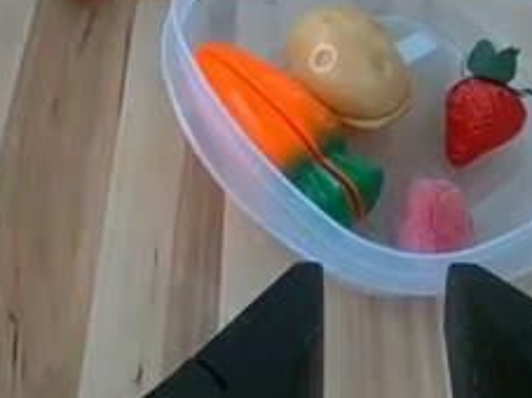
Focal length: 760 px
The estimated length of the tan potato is five centimetres.
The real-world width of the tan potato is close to four centimetres.
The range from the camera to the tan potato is twenty-eight centimetres.
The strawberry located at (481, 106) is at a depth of twenty-nine centimetres.
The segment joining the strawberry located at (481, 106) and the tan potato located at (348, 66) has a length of five centimetres.
